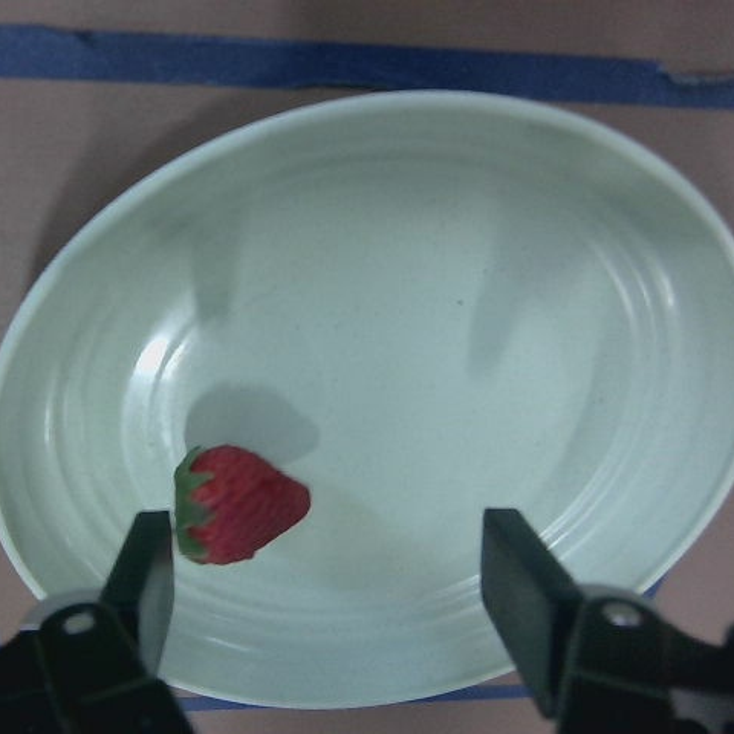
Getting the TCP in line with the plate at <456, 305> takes 33 mm right and 48 mm up.
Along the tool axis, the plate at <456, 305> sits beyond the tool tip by 31 mm.
